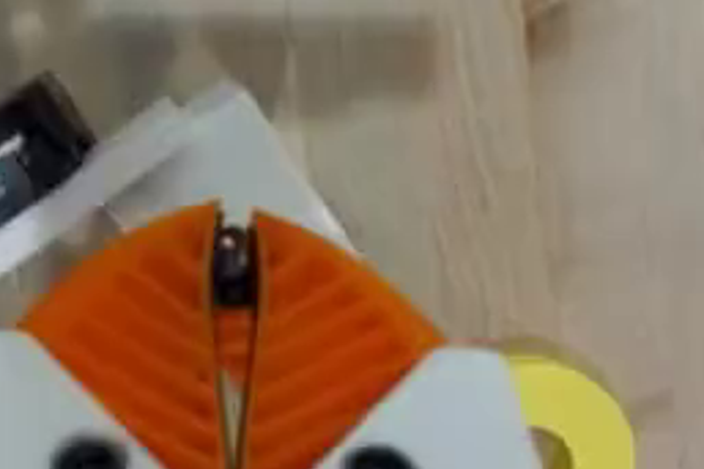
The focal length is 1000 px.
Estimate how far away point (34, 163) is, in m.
0.198
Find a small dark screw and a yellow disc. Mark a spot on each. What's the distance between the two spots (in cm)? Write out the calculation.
Small dark screw: at (376, 467), depth ~ 13.4 cm
Yellow disc: at (571, 410), depth ~ 40.0 cm
Offset in the image plane ~ 13.3 cm
Depth offset = 40.0 - 13.4 = 26.6 cm
Total distance = sqrt(offset in the image plane**2 + depth offset**2) = sqrt(13.3**2 + 26.6**2) = 29.7 cm
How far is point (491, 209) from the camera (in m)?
0.402
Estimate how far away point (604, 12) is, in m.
0.392
